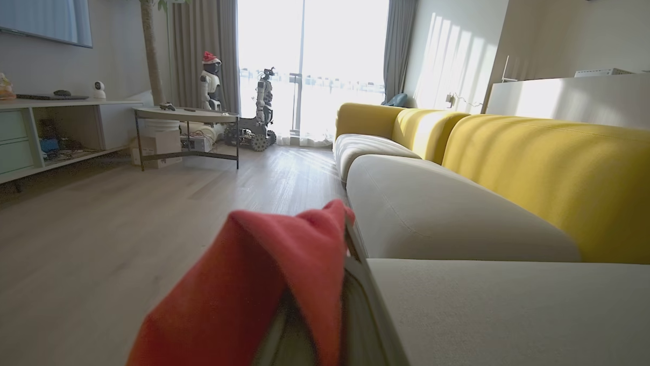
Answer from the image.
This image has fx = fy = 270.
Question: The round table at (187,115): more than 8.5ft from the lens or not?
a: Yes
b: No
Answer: b

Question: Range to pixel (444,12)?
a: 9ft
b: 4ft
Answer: a

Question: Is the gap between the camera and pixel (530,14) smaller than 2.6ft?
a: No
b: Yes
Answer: a

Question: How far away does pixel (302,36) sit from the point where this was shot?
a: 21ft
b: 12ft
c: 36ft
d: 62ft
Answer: b

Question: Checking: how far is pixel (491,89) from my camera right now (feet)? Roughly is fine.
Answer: 6ft

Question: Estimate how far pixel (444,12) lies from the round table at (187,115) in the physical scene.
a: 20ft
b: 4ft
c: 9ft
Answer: c

